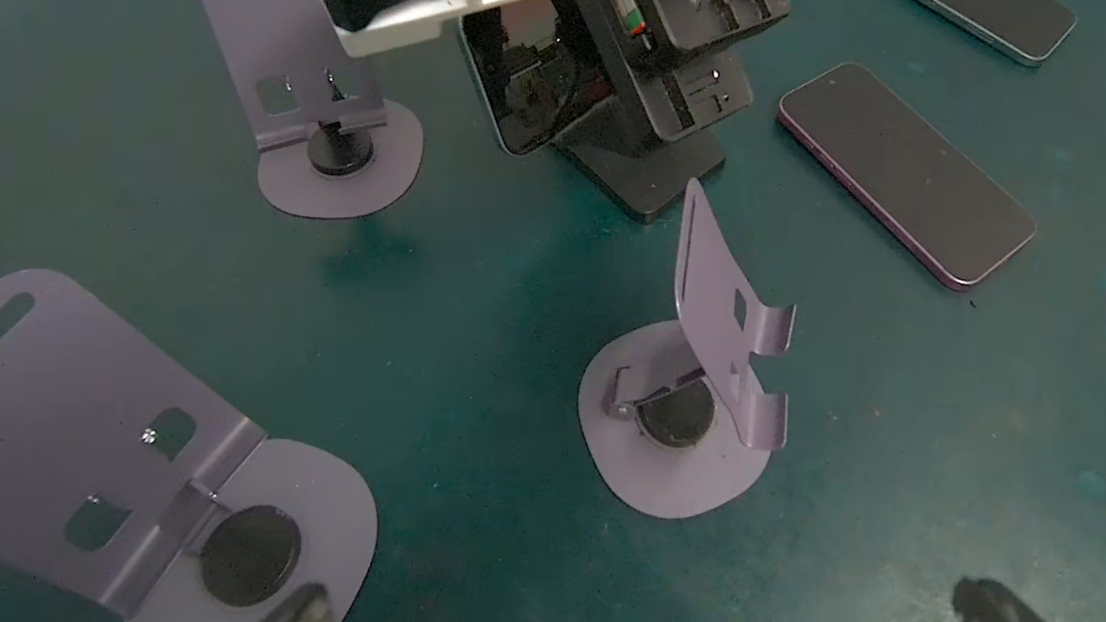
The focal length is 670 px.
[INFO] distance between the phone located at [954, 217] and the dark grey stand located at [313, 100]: 33.1 centimeters.
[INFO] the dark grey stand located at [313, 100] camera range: 31.3 centimeters.
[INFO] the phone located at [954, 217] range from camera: 36.7 centimeters.
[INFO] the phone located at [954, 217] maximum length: 14.7 centimeters.
